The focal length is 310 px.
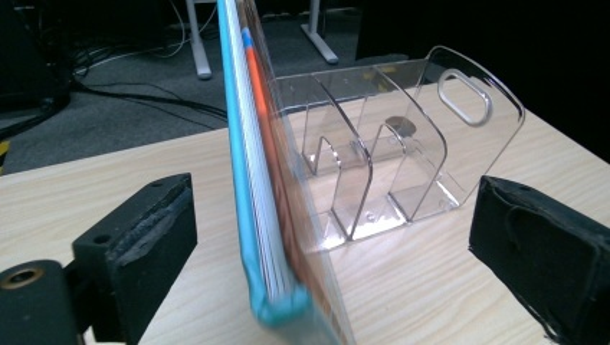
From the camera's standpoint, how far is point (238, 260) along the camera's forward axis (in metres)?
0.32

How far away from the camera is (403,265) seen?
33.0 cm

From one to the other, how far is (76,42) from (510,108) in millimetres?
2303

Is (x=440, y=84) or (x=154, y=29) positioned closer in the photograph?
(x=440, y=84)

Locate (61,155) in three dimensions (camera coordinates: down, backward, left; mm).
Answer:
(-68, -1253, 988)

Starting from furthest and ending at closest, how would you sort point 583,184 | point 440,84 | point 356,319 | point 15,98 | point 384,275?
point 15,98 → point 583,184 → point 440,84 → point 384,275 → point 356,319

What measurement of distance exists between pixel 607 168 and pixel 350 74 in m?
0.42

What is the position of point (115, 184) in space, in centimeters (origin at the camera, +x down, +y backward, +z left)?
(1.4, -37.6, 22.9)

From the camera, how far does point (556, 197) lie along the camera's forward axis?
1.353 feet

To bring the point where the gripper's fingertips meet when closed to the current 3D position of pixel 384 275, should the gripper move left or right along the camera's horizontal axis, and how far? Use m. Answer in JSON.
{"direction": "right", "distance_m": 0.073}

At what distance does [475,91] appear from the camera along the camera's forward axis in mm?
332

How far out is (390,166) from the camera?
428 mm

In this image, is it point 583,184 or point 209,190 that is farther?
point 583,184

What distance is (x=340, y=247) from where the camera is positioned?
13.35 inches

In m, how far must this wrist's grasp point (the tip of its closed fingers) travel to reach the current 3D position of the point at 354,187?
0.20

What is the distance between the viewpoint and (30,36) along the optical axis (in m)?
1.17

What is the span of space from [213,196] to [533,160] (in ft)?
1.50

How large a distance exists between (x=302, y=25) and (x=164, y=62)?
3.183 ft

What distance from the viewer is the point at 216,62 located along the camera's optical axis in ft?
5.98

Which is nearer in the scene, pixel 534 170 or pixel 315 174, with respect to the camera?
pixel 315 174

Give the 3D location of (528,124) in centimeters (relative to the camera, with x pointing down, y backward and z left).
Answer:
(-8.1, -51.8, -37.3)

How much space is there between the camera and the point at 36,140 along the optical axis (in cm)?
130.2

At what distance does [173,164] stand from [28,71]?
133.7 centimetres

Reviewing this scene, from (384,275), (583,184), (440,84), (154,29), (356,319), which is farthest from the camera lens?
(154,29)

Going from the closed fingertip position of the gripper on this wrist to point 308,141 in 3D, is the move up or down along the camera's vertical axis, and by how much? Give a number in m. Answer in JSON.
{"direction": "up", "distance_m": 0.047}

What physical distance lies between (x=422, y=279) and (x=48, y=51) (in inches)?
76.81

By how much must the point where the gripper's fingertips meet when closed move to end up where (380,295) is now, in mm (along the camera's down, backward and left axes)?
(113, -193, -65)
